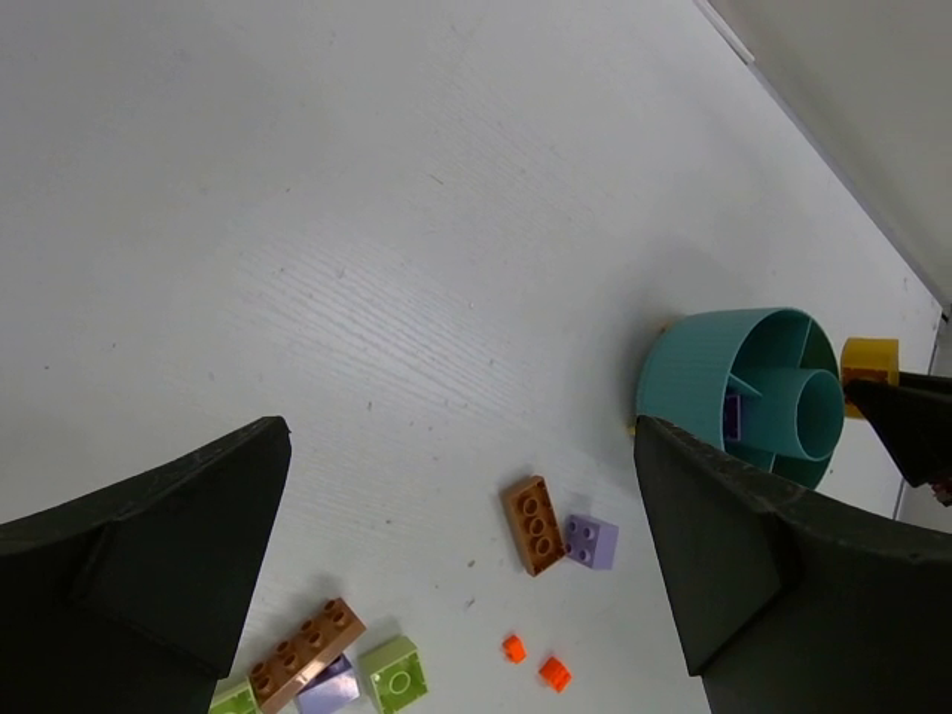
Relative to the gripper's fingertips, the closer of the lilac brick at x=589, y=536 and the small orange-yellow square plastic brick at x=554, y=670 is the lilac brick.
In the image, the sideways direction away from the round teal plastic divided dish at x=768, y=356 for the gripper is left.
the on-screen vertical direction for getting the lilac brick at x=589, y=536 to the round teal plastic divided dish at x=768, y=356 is up
